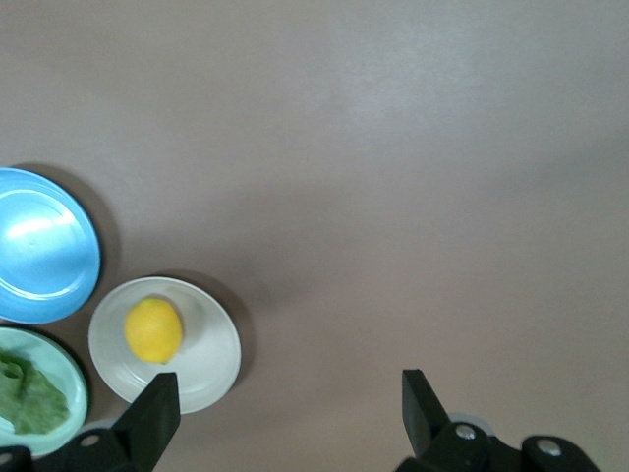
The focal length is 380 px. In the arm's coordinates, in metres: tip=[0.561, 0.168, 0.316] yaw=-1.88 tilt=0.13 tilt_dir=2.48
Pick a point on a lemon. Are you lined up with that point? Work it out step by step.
Lemon: pixel (153, 333)
Where the gripper would land: (317, 225)
Gap right in the image ≈ -0.194 m
Gap up in the image ≈ -0.120 m
Image right, in the arm's axes = (cos(yaw), sin(yaw)) = (cos(-1.88), sin(-1.88)) = (-0.304, -0.953)
Image up, in the arm's axes = (-sin(yaw), cos(yaw)) = (0.953, -0.304)
Move = gap right × image right + gap up × image up = -0.194 × (-0.304, -0.953) + (-0.120) × (0.953, -0.304) = (-0.055, 0.221) m
Target = tip + move = (0.561, 0.168) + (-0.055, 0.221) = (0.506, 0.389) m
Distance to move = √((-0.055)² + 0.221²) = 0.228 m
Lined up (within 0.02 m)? 0.228 ≥ 0.02, so no
